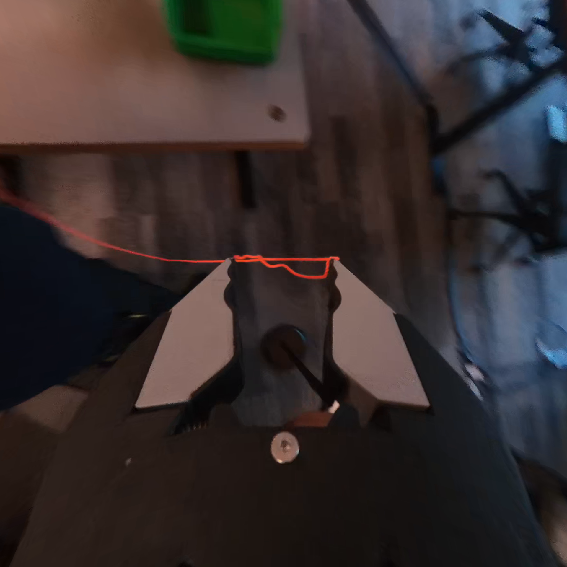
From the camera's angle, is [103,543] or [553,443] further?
[553,443]

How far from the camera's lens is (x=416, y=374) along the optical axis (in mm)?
69

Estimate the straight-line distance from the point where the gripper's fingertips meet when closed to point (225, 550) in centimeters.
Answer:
12.8

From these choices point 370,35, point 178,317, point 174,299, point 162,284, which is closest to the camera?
point 178,317

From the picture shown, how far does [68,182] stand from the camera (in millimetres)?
1122

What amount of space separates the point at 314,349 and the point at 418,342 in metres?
1.31

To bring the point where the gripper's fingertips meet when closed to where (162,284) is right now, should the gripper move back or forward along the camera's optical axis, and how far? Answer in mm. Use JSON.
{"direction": "forward", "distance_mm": 1038}

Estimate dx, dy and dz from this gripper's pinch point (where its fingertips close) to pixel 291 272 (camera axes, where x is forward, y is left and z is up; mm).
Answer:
(1168, -44, 47)

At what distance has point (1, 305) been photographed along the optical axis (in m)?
0.29

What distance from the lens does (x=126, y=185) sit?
46.08 inches

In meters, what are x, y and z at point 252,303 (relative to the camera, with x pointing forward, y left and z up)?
(1.270, 0.165, -0.106)

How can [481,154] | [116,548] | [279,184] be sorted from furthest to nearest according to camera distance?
[481,154], [279,184], [116,548]

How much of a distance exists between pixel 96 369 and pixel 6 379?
31.6 centimetres

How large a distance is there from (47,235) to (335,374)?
52.7cm

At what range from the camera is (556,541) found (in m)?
0.22

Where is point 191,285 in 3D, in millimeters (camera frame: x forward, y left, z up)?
(1179, 454, -8)

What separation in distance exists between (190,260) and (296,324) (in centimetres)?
65.4

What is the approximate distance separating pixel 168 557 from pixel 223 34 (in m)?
0.77

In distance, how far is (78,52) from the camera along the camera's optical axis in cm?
46.9

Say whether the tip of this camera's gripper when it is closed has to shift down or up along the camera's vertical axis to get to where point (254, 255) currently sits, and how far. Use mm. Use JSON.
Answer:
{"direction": "up", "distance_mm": 138}

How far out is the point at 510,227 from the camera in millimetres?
1620

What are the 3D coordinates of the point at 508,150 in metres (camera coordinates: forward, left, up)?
(1.631, -1.542, 0.910)

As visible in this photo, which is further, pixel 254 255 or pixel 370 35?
pixel 370 35

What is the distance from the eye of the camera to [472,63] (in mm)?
1588

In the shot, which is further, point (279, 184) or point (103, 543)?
point (279, 184)

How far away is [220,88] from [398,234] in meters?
1.26

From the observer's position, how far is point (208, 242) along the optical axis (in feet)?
4.06
